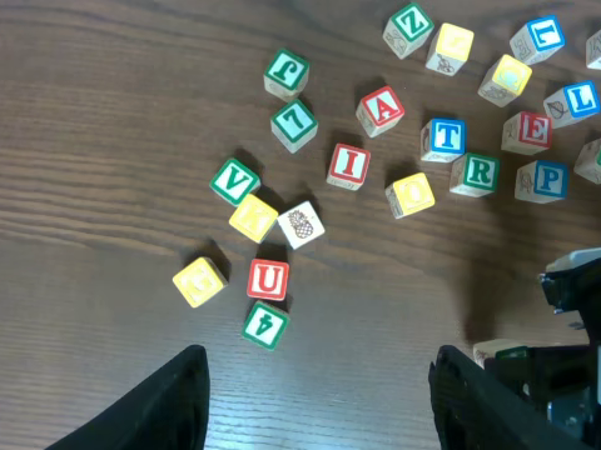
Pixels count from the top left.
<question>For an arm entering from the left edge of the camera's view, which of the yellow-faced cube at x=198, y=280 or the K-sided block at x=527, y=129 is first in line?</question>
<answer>The yellow-faced cube.</answer>
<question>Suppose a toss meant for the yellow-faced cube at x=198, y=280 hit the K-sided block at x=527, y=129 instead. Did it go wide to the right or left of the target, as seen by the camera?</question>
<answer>Right.</answer>
